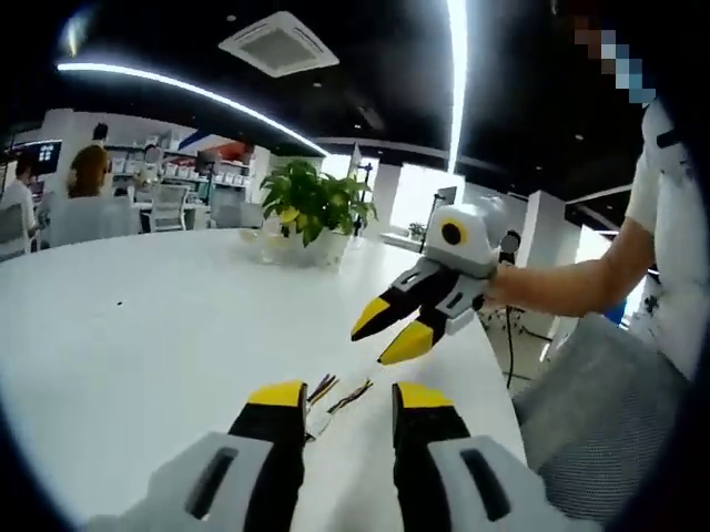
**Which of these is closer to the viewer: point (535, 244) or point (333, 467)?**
point (333, 467)

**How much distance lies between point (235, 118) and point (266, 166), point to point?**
1.96 meters

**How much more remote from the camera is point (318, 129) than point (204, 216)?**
2.27 meters

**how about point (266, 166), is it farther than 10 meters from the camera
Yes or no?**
no

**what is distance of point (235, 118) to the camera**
4.00 meters

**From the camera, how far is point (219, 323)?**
0.30 meters

